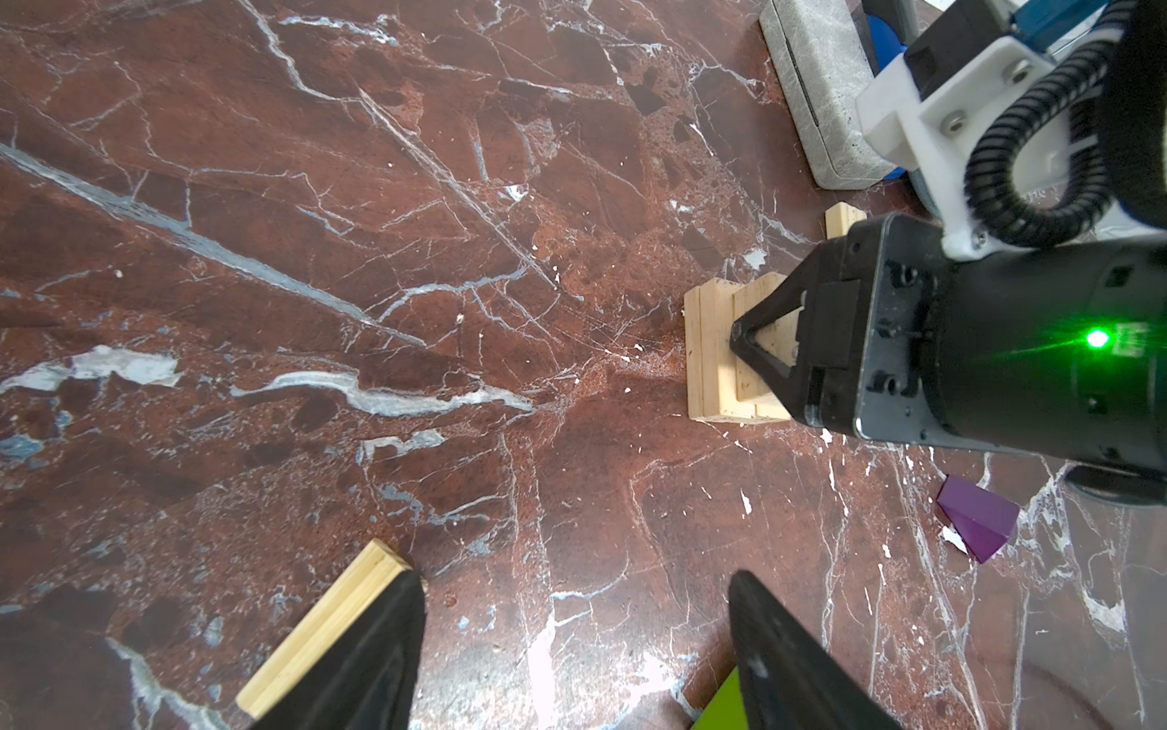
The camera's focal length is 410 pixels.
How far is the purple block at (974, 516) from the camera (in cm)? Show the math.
Actual size ≈ 3.8 cm
Edges: (963, 540), (987, 490)
Size in pixels = √((987 − 963)² + (540 − 490)²) = 55 px
Depth = focal length × actual size / size in pixels = 410 × 3.8 / 55 = 28.3 cm
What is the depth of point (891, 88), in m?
0.155
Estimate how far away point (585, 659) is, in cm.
19.5
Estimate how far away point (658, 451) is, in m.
0.233
